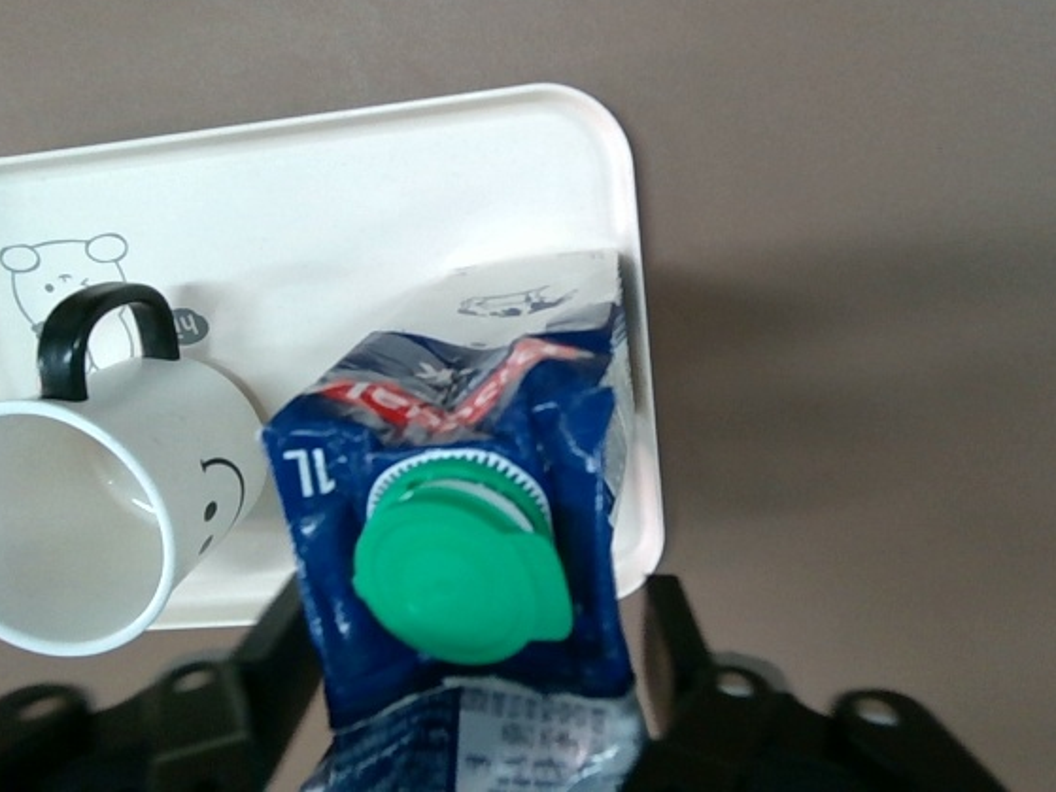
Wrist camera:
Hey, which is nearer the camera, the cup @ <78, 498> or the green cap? green cap
